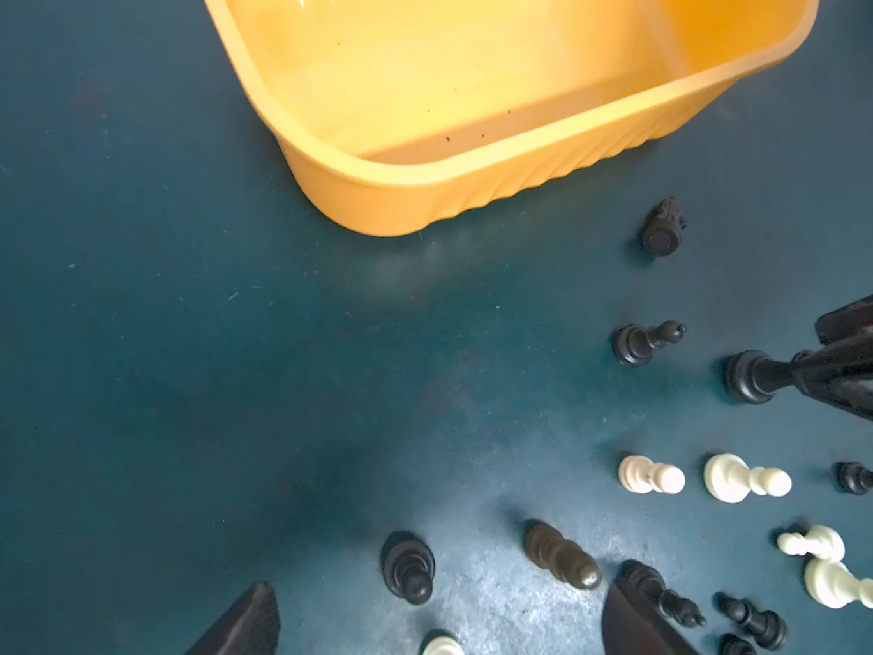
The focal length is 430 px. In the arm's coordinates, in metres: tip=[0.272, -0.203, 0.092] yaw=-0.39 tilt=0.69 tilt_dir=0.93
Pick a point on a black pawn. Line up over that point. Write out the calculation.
Black pawn: at (408, 570)
Spot straight below the gripper: (401, 552)
Gap right in the image: about 0.001 m
Gap up in the image: about -0.004 m
Image right, in the arm's axes = (cos(yaw), sin(yaw)) = (cos(-0.39), sin(-0.39)) = (0.925, -0.380)
Image up, in the arm's axes = (-sin(yaw), cos(yaw)) = (0.380, 0.925)
Move = gap right * image right + gap up * image up = 0.001 * (0.925, -0.380) + (-0.004) * (0.380, 0.925) = (-0.001, -0.004) m
New position = tip + move = (0.272, -0.203) + (-0.001, -0.004) = (0.271, -0.207) m
Distance to move = sqrt((-0.001)^2 + (-0.004)^2) = 0.004 m
Lined up already (within 0.02 m)? 0.004 < 0.02, so yes
